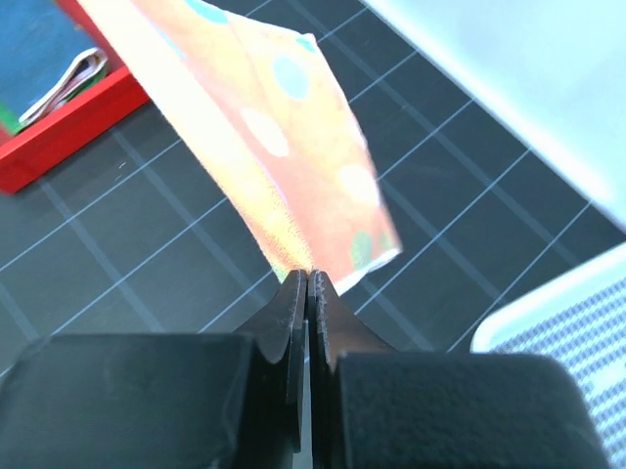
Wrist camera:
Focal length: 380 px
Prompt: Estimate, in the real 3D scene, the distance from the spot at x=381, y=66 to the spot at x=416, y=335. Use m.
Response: 0.375

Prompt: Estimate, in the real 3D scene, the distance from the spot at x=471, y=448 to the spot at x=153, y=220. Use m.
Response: 0.493

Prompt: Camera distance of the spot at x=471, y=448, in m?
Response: 0.029

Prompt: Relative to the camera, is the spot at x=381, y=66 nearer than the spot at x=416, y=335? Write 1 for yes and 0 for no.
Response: 0

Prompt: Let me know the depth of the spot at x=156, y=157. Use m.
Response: 0.495

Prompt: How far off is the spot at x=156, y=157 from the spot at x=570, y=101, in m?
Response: 0.522

